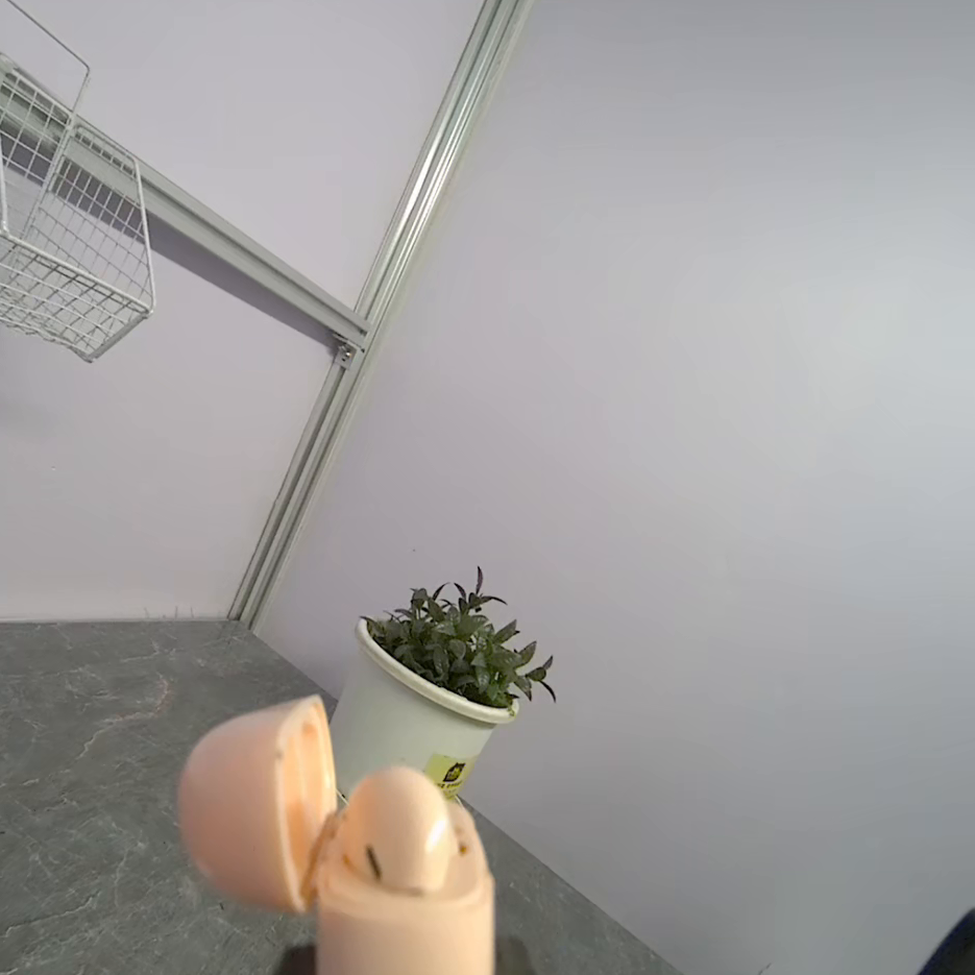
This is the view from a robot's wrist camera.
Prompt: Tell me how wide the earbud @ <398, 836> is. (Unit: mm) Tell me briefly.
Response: About 13 mm, judging by the image.

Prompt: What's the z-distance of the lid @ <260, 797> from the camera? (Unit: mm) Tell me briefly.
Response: Roughly 82 mm from the viewpoint.

